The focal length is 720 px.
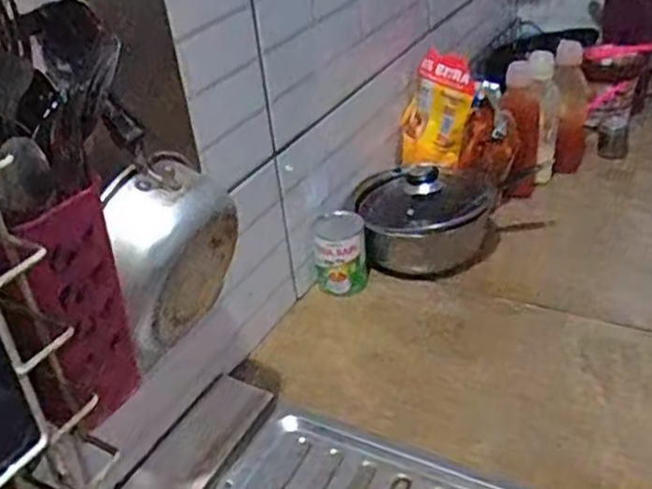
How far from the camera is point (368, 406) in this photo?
88.6 centimetres

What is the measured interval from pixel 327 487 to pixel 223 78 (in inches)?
19.48

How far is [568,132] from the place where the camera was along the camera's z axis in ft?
4.323

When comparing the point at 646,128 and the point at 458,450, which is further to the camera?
the point at 646,128

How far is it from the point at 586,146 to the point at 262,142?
72.2 centimetres

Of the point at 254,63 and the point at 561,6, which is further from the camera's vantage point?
the point at 561,6

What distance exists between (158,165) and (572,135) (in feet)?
2.952

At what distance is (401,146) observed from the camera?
1246 mm

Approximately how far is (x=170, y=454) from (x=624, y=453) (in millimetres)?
500

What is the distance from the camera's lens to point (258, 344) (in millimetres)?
978

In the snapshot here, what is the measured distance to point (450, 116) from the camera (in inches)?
46.63

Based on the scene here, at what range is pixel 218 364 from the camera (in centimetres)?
92.2

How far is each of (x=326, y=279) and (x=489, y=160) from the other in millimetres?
342

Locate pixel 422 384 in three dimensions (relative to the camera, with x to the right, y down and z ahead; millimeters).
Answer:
(119, 174, 894)

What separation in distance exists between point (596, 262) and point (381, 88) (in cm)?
45.3

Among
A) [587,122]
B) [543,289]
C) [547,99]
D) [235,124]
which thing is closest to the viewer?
[235,124]

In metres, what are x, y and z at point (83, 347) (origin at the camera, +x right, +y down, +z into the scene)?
(-0.144, 0.061, 0.423)

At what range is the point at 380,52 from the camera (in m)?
1.245

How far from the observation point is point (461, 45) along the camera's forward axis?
161.4 cm

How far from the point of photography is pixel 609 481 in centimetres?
76.8

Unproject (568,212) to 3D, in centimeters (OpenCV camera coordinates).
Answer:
(40.3, -5.4, 120.5)

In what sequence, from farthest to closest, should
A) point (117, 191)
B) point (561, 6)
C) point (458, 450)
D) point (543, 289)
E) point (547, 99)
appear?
point (561, 6), point (547, 99), point (543, 289), point (458, 450), point (117, 191)

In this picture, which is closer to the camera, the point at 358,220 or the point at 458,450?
the point at 458,450
